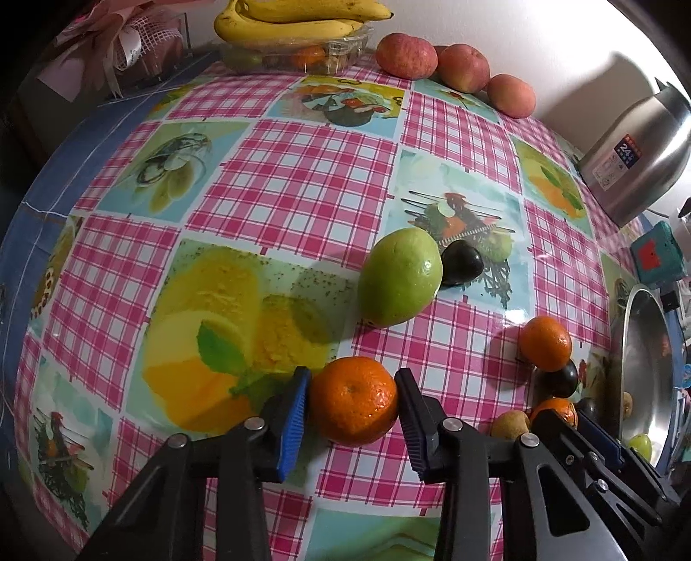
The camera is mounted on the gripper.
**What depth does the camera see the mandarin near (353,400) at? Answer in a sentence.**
The camera sees the mandarin near (353,400) at a depth of 3.8 in.

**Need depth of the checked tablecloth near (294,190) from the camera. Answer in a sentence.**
The checked tablecloth near (294,190) has a depth from the camera of 6.4 in.

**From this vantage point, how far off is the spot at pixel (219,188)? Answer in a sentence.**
The camera sees the spot at pixel (219,188) at a depth of 6.2 in.

